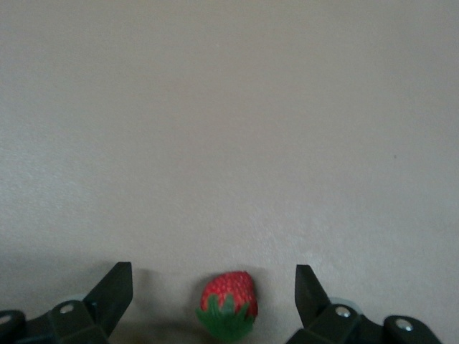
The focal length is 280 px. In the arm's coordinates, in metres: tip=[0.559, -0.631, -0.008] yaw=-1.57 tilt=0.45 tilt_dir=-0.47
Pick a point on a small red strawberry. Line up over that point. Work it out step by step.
Small red strawberry: pixel (228, 311)
Spot straight below the gripper: (214, 280)
Gap right in the picture ≈ 0.005 m
Gap up in the picture ≈ -0.015 m
Picture right, in the arm's axes = (cos(yaw), sin(yaw)) = (cos(-1.57), sin(-1.57)) = (0.001, -1.000)
Picture up, in the arm's axes = (-sin(yaw), cos(yaw)) = (1.000, 0.001)
Move = gap right · picture right + gap up · picture up = 0.005 · (0.001, -1.000) + (-0.015) · (1.000, 0.001) = (-0.015, -0.005) m
Target = tip + move = (0.559, -0.631) + (-0.015, -0.005) = (0.544, -0.636) m
Length of the move = √((-0.015)² + (-0.005)²) = 0.016 m
Already lined up (within 0.02 m)? 0.016 < 0.02, so yes
